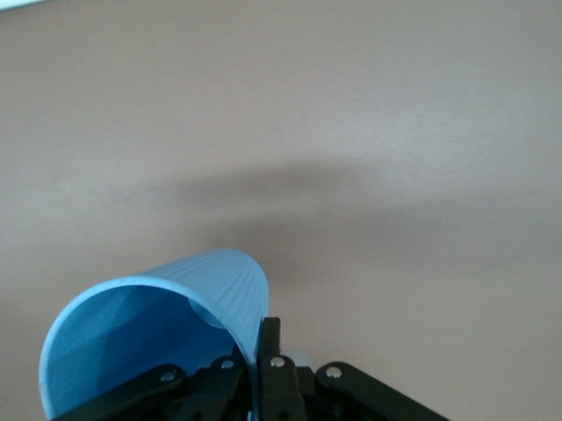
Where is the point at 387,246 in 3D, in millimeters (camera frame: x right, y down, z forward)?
(104, 35, 340)

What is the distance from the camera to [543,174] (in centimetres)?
30.5

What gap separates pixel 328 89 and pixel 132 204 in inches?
9.72

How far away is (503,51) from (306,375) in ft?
1.06

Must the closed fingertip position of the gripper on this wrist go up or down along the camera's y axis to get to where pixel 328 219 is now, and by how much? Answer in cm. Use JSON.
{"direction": "up", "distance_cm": 5.2}

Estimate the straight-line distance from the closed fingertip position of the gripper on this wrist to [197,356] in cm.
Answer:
5.9

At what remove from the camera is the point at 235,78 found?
33.9 cm

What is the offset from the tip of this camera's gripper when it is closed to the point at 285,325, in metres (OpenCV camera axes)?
(0.014, 0.065, 0.208)

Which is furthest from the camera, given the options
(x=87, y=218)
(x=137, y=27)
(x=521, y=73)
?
(x=87, y=218)

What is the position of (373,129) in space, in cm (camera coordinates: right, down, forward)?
(8.6, -7.9, 32.4)

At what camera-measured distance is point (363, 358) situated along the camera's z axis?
0.36 metres

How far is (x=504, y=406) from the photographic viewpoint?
0.34 m

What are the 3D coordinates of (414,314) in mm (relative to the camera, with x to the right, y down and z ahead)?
(134, 105, 346)

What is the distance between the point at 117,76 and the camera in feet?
1.19

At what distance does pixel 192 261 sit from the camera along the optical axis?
20.1 cm

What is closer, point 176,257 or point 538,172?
point 538,172

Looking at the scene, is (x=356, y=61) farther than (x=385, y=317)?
No

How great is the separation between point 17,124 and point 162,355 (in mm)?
367

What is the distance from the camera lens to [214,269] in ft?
0.59

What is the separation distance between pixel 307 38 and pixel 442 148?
0.16 m

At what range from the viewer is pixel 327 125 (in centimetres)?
33.1

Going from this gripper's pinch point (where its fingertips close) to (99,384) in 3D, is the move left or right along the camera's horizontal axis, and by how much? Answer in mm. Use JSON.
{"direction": "left", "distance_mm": 70}

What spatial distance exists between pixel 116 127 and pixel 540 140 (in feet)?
1.38

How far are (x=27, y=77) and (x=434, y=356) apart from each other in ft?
1.76

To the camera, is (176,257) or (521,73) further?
(176,257)

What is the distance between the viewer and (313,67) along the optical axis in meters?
0.33

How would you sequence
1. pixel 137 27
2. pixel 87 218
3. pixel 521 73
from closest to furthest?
pixel 521 73
pixel 137 27
pixel 87 218
